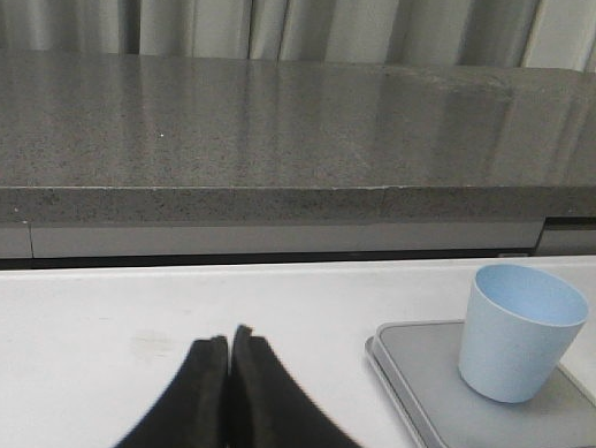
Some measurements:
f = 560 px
**Laying a cloth over one half of the frame, left or right, which half leaves the cup uncovered?**
left

**Is a small rightward camera yaw a good way to centre the cup?**
yes

